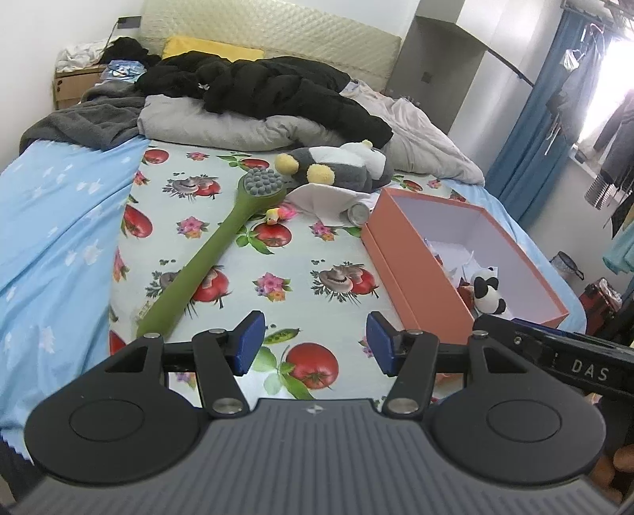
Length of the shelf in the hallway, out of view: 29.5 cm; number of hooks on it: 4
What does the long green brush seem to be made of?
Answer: Probably plastic
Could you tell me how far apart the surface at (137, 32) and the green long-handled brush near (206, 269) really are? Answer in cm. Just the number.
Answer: 198.0
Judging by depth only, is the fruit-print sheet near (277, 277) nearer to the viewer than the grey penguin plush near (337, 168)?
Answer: Yep
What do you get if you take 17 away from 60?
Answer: Forty-three
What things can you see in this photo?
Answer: I can see a bed, a fruit-print cloth, a green brush, a plush toy, an open box, rumpled bedding, a blue curtain, hanging clothes and a black gripper.
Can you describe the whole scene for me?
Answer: A black gripper with two blue-tipped fingers is held over a bed covered with a blue sheet and a fruit-print cloth. A green long-handled brush, a plush toy and an open pinkish-orange box lie on the bed, with rumpled bedding behind them. Clothes hang near a bright window and a blue curtain on the right.
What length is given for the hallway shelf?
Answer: The hallway shelf is given as 29.5 cm long.
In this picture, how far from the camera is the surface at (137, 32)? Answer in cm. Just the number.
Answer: 128.1
